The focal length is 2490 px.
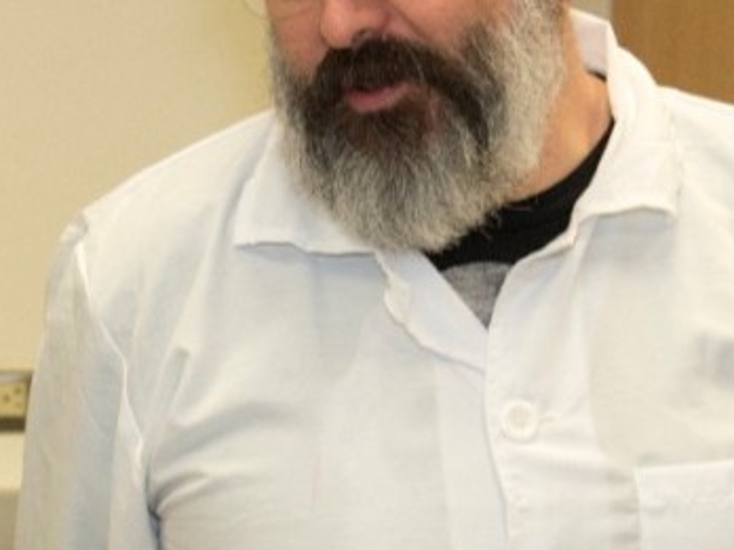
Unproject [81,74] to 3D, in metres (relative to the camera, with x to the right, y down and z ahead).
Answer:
(-0.34, -0.24, 2.93)

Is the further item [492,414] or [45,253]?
[45,253]

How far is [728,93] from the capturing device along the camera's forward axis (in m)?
2.86

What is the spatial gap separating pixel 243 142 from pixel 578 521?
420mm

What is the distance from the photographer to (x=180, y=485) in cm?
183

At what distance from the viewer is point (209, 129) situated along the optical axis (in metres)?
3.00

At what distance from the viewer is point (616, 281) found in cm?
184

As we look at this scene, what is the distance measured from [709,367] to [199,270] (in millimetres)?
378

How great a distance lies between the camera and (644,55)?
3.06 m

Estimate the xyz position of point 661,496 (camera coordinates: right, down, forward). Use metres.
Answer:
(0.20, 0.15, 1.78)

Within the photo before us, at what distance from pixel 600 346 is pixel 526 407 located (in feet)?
0.26

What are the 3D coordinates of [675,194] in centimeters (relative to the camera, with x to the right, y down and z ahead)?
(22, -6, 185)

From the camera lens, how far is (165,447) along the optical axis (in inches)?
71.9

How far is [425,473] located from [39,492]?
0.36 metres

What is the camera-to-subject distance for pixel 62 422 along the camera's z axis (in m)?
1.91

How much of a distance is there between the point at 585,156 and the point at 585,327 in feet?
0.49

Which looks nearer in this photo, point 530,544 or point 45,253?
point 530,544

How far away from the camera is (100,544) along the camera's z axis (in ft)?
6.32

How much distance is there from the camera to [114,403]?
6.17 feet

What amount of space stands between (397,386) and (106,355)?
23 cm

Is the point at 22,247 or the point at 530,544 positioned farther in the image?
the point at 22,247
